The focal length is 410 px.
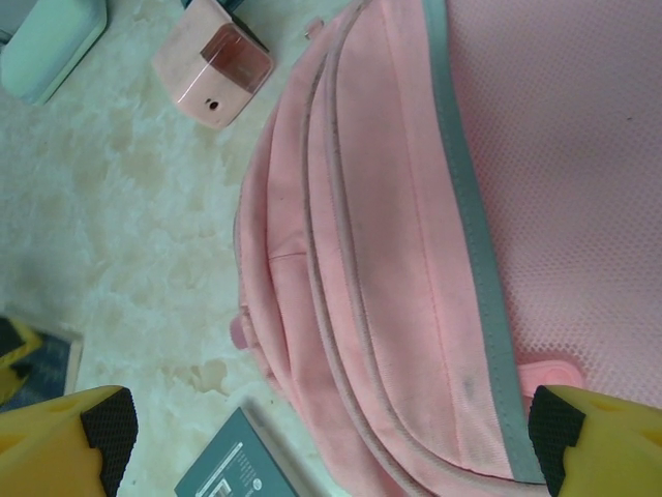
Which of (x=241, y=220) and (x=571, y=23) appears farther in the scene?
(x=241, y=220)

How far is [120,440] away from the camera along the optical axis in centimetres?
8.9

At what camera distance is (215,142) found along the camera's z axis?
1.171 feet

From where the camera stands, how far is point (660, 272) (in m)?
0.143

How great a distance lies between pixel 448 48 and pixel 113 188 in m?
0.374

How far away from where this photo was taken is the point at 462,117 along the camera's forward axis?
181 millimetres

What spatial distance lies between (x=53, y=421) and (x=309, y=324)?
0.468ft

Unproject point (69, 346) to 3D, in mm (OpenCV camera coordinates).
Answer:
(-276, 99, 425)

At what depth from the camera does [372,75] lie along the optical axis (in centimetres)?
19.3

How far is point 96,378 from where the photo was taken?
39.6 centimetres

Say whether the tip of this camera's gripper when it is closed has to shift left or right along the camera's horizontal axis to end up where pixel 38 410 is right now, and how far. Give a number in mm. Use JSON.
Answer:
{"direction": "left", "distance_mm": 57}

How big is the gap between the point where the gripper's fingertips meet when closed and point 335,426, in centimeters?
11.3

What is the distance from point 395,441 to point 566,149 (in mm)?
139

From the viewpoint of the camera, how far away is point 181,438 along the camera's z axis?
329mm

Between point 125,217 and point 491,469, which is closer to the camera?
point 491,469

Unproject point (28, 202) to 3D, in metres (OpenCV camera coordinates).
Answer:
(-0.389, -0.065, 0.517)

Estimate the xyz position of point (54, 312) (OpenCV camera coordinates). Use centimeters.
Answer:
(-31.0, 6.6, 45.1)

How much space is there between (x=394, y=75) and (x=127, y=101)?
0.358 meters

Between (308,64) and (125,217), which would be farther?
(125,217)

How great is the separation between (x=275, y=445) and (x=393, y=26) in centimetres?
26.8

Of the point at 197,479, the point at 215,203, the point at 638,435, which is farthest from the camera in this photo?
the point at 215,203

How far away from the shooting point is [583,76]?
16.4 centimetres

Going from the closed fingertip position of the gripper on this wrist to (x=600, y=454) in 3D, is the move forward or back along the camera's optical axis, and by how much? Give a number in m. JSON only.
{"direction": "back", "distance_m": 0.023}

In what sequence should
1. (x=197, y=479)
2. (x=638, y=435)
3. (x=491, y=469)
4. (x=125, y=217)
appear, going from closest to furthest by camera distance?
(x=638, y=435) → (x=491, y=469) → (x=197, y=479) → (x=125, y=217)

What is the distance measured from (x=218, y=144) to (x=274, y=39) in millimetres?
99

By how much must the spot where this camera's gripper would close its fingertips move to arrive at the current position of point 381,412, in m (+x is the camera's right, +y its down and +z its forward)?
(0.021, 0.033, 0.079)

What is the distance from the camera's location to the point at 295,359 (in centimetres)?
20.2
